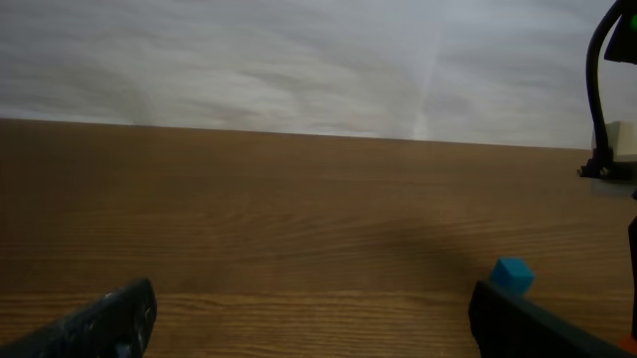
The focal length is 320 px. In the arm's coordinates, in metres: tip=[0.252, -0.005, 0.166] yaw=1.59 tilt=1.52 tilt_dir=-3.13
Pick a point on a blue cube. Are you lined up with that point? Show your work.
Blue cube: pixel (513, 273)
Where the gripper would land if it went straight down: below the picture
Gap right in the picture ≈ 0.204 m
Gap up in the picture ≈ 0.179 m
Picture right, in the arm's axes = (cos(yaw), sin(yaw)) = (cos(1.59), sin(1.59)) = (-0.019, 1.000)
Picture up, in the arm's axes = (-sin(yaw), cos(yaw)) = (-1.000, -0.019)
Move = gap right * picture right + gap up * picture up = 0.204 * (-0.019, 1.000) + 0.179 * (-1.000, -0.019) = (-0.183, 0.201) m
Target = tip + move = (0.252, -0.005) + (-0.183, 0.201) = (0.069, 0.196) m
Length of the move = sqrt((-0.183)^2 + 0.201^2) = 0.272 m
Lined up (within 0.02 m)? 0.272 >= 0.02, so no
